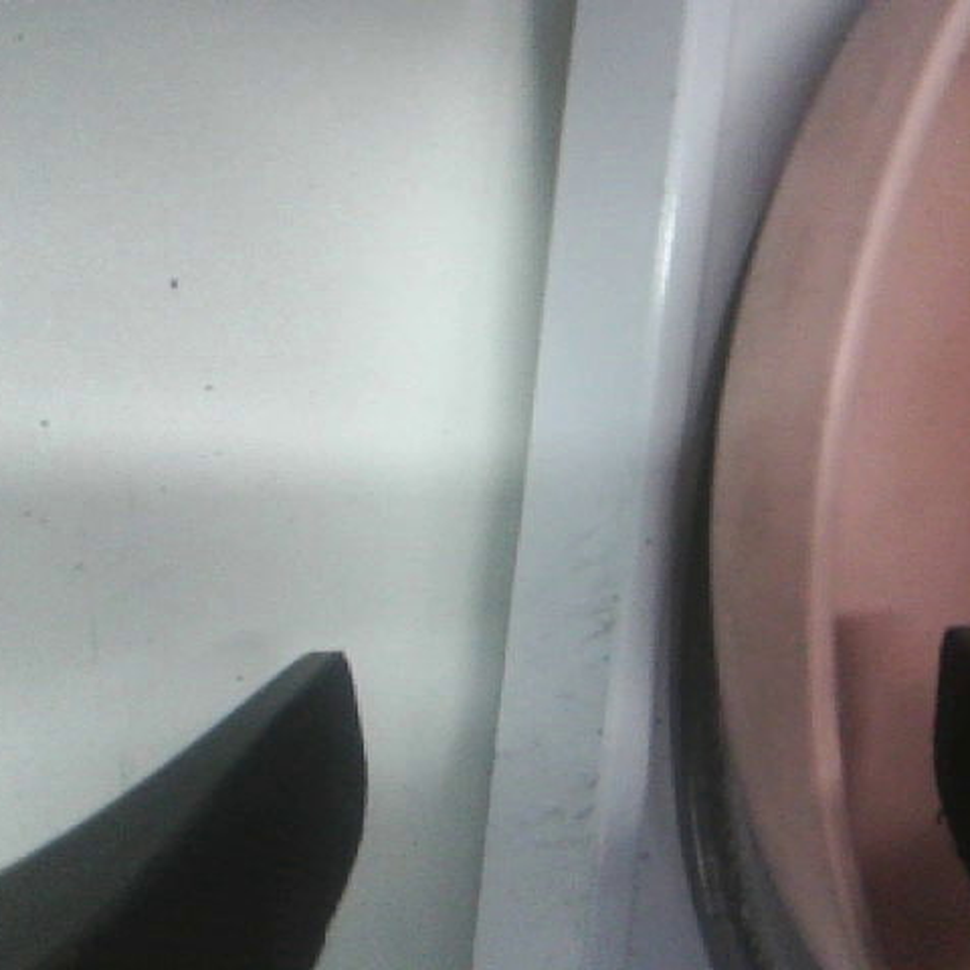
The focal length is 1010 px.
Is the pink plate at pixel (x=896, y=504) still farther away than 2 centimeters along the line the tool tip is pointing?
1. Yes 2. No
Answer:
1
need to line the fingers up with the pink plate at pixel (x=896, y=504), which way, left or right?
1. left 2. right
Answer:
2
